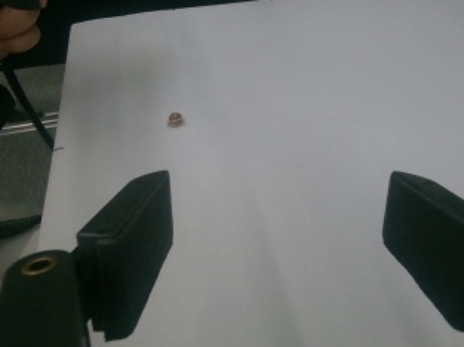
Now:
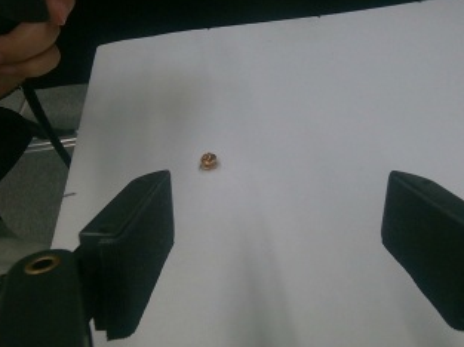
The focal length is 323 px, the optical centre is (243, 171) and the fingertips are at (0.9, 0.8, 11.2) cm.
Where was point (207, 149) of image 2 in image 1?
[174, 109]
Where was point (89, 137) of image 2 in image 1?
[70, 105]
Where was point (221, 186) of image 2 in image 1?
[189, 142]
